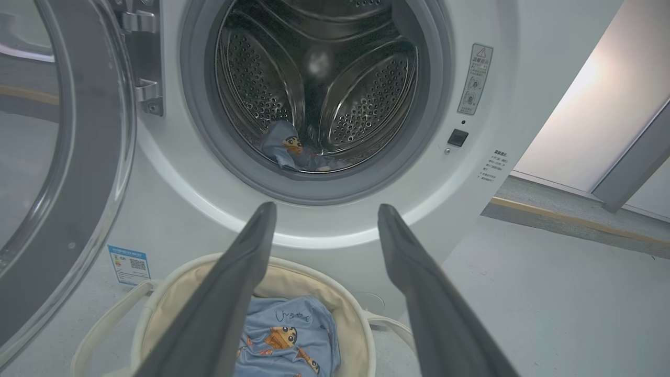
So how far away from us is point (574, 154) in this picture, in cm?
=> Roughly 127.7 cm.
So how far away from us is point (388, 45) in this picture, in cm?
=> Roughly 56.1 cm.
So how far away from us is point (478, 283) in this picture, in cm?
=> Roughly 78.6 cm.
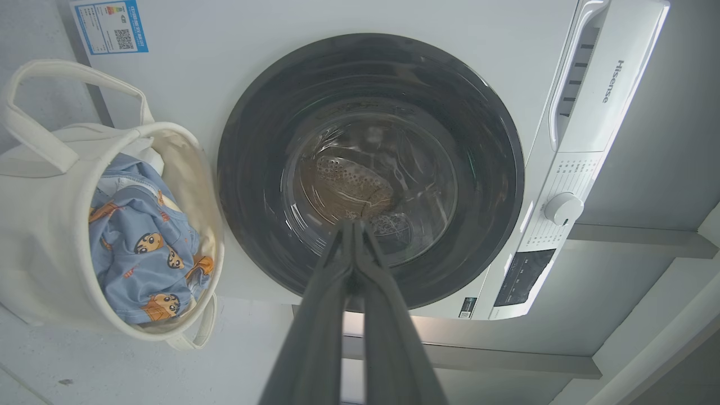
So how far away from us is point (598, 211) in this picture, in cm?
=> Roughly 129.4 cm.
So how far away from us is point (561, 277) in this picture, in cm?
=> Roughly 143.3 cm.
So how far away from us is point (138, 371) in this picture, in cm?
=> Roughly 51.8 cm.
